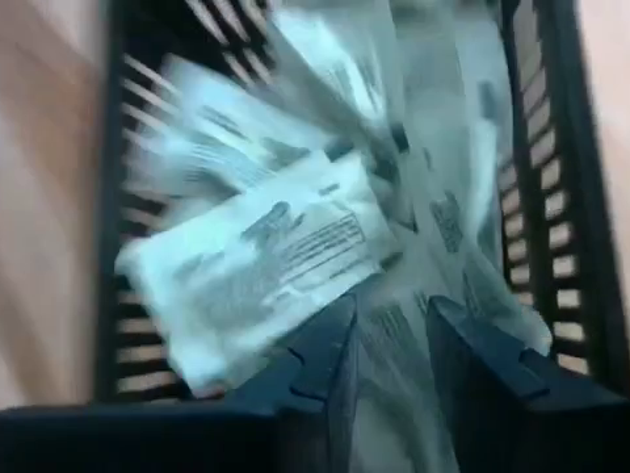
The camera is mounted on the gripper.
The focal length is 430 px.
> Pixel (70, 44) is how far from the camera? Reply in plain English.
In this image, the depth of pixel (70, 44) is roughly 19.4 centimetres.
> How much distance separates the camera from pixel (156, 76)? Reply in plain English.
Measured from the camera, pixel (156, 76) is 16.2 centimetres away.
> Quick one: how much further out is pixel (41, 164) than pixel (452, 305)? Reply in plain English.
Subtracting the depth of pixel (452, 305) from that of pixel (41, 164) gives 9.0 centimetres.
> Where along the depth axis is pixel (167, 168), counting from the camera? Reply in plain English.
Pixel (167, 168) sits 15.7 centimetres from the camera.
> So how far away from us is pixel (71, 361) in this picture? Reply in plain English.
The depth of pixel (71, 361) is 16.8 centimetres.
